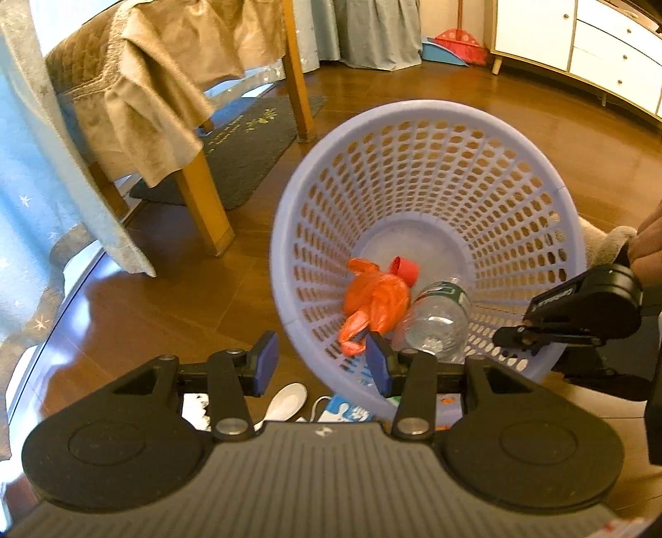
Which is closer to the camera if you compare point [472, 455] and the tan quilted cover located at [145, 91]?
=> point [472, 455]
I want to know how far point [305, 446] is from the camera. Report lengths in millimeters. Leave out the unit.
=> 55
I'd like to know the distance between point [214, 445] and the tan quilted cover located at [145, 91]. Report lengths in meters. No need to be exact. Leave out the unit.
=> 0.29
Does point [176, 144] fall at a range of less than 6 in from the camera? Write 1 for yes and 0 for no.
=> 0
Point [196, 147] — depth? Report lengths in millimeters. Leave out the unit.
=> 269
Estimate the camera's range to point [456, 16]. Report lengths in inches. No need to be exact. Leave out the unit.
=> 41
